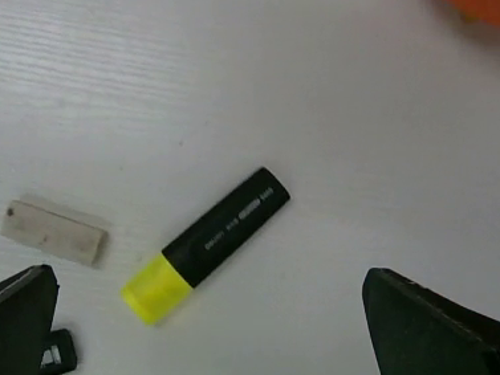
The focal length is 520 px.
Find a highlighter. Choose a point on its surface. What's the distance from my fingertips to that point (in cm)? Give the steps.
Where the fingertips would meet: pixel (206, 279), depth: about 14.9 cm
Highlighter: pixel (224, 228), depth: about 27.8 cm
Forward = object depth - fingertip depth = 27.8 - 14.9 = 12.9 cm
Right of the fingertips: about 1.0 cm
Down from the fingertips: about -0.9 cm
Total distance = sqrt(forward^2 + right^2 + down^2) = sqrt(12.9^2 + 1.0^2 + (-0.9)^2) = 13.0 cm
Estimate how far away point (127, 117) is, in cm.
29.3
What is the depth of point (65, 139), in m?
0.29
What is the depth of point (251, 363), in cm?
29.1
